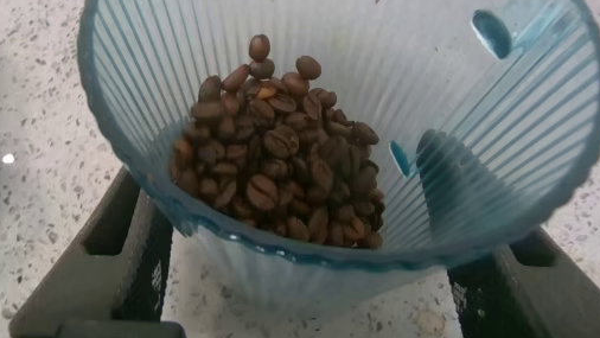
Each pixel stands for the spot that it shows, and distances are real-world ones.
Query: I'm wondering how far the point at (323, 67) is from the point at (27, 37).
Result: Close to 156 millimetres.
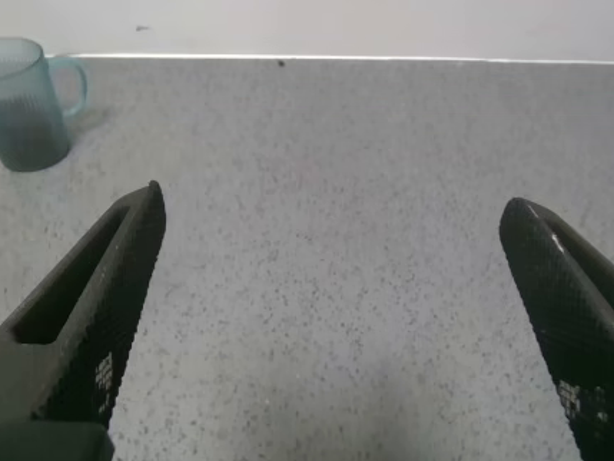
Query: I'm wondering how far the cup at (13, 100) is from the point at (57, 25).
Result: Close to 264 millimetres.
